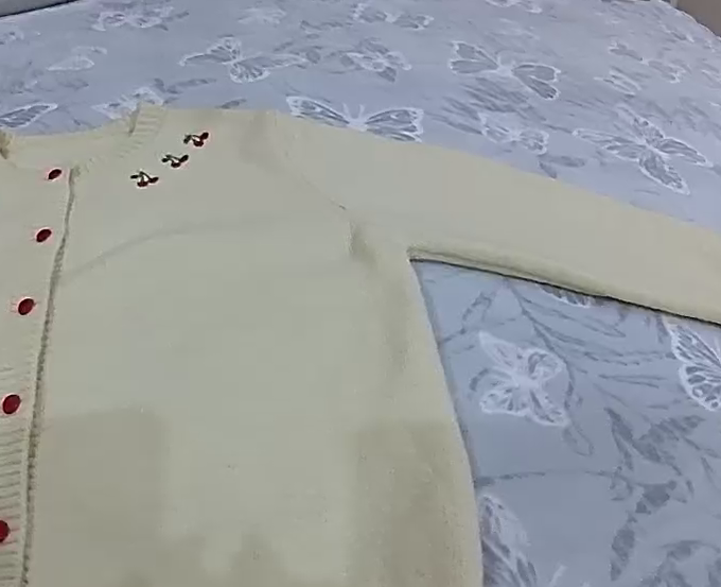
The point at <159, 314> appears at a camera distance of 39.8 centimeters.
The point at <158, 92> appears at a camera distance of 64.0 centimeters.
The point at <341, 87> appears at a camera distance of 66.1 centimeters.
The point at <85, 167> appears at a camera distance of 52.7 centimeters.
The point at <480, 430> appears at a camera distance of 36.2 centimeters.
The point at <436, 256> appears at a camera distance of 46.5 centimeters.
